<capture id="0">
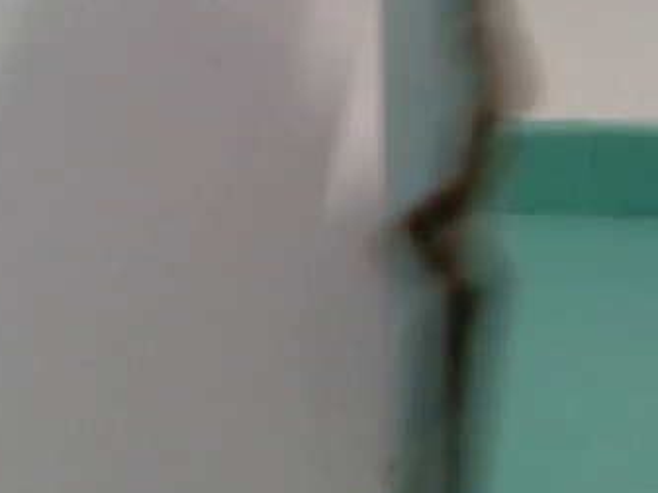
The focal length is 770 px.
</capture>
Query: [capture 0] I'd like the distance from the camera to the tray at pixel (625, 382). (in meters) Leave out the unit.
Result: 0.220
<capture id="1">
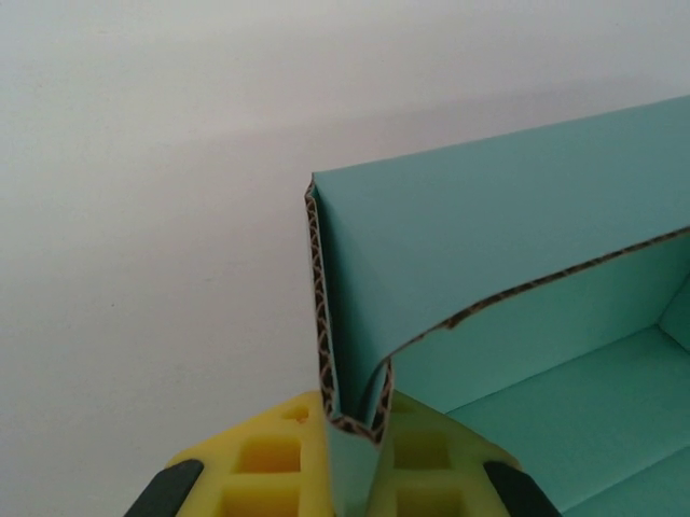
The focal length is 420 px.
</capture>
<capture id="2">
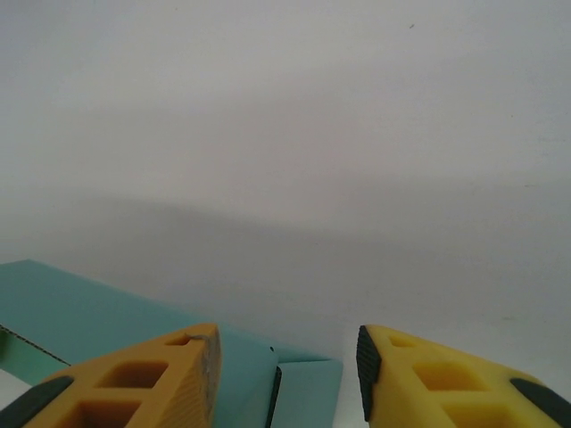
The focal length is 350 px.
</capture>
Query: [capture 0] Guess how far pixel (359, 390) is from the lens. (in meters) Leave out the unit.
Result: 0.224
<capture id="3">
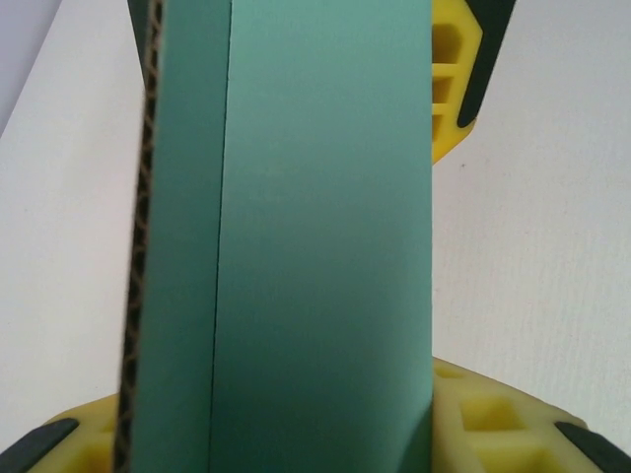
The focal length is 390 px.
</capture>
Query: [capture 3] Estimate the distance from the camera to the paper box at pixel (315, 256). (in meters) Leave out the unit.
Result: 0.068
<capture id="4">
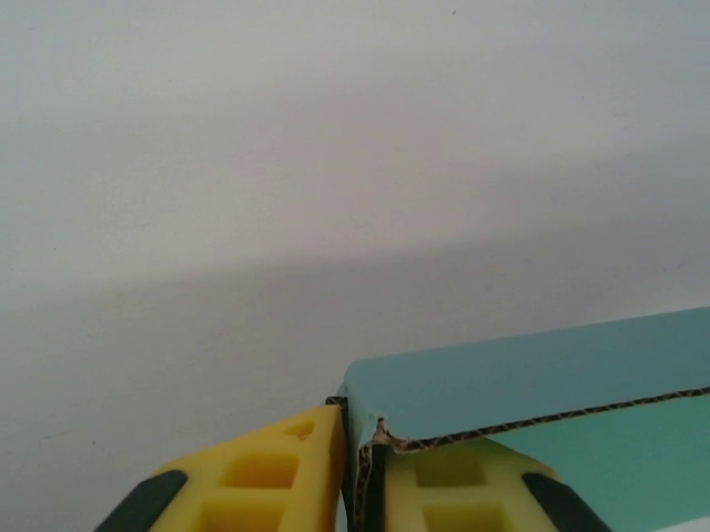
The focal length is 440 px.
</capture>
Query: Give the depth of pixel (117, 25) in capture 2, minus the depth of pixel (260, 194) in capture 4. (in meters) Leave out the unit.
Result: 0.205
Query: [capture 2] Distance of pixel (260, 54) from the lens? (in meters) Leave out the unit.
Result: 0.324
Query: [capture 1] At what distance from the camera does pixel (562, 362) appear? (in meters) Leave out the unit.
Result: 0.160
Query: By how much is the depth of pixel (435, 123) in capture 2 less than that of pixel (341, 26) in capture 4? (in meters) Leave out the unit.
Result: 0.038
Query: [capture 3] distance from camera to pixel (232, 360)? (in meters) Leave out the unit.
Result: 0.065
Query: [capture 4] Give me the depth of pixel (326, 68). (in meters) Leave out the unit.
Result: 0.263
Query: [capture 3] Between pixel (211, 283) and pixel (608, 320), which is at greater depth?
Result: pixel (608, 320)
